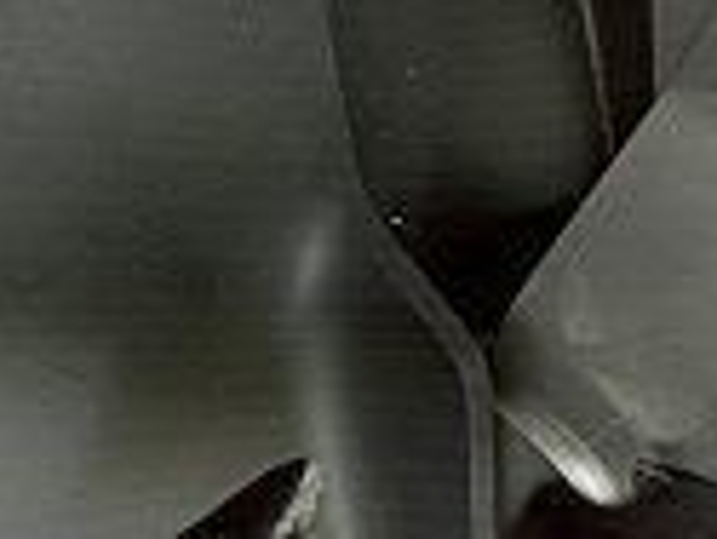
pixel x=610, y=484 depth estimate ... 138 millimetres.
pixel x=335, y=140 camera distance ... 163 millimetres.
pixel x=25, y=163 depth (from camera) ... 121 millimetres.
